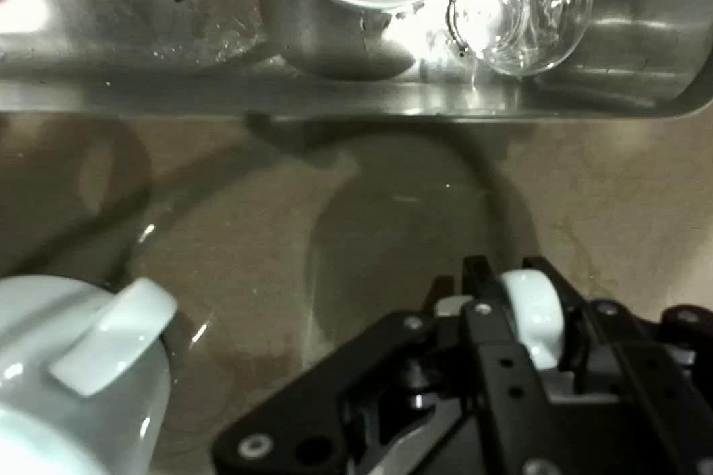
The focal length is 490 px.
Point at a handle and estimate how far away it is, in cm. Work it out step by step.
Position in the image: (137, 314)
Edges: (97, 322), (136, 358)
Size in pixels = sqrt((136 - 97)^2 + (358 - 322)^2) = 53 px
Actual size ≈ 1.3 cm
Depth = focal length * actual size / size in pixels = 490 * 1.3 / 53 = 12.0 cm
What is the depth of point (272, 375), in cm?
20.1
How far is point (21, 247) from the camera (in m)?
0.168
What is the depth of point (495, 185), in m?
0.188
